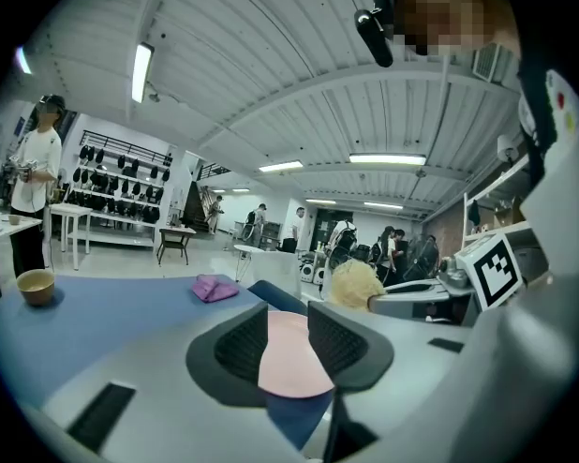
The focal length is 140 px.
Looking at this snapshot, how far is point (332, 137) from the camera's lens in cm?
205.1

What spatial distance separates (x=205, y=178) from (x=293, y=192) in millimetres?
3120

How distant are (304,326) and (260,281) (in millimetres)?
310

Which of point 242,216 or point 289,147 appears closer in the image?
point 289,147

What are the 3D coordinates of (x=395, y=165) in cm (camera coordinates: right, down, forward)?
(193.5, -119.8, 210.0)

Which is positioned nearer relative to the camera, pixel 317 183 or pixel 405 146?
pixel 405 146

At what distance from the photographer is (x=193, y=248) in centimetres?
313.9

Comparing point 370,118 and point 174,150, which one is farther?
point 174,150

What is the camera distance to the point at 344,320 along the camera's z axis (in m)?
0.06

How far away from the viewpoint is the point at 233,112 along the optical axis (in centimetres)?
177.3

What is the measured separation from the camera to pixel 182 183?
3567 millimetres

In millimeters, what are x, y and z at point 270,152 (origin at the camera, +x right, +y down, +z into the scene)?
(-420, -1766, 2895)

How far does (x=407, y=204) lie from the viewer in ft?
10.78

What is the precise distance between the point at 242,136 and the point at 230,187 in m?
2.45

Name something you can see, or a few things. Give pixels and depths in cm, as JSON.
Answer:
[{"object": "plate", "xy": [289, 360], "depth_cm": 23.8}]

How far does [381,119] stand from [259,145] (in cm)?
229.5

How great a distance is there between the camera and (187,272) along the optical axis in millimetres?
1950

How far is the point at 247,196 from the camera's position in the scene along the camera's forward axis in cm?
455.9
